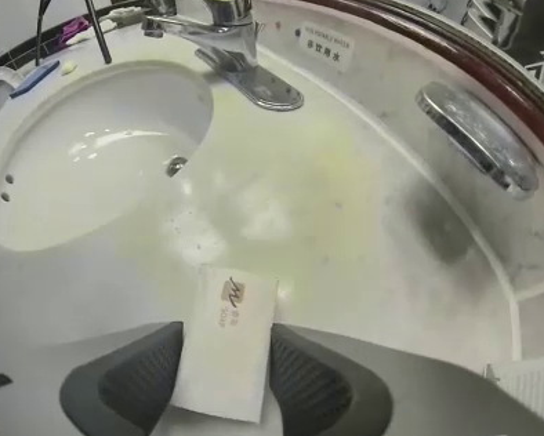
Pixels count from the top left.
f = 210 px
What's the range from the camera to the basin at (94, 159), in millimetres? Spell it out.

two hundred eighty-four millimetres

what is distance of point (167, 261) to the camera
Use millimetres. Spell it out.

one hundred twenty millimetres

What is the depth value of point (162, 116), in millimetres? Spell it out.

three hundred thirty-seven millimetres

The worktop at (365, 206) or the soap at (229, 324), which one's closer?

the soap

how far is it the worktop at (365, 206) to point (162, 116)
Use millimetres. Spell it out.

three hundred seventy-nine millimetres

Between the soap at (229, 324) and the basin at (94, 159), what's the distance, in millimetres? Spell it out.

three hundred eighty-eight millimetres

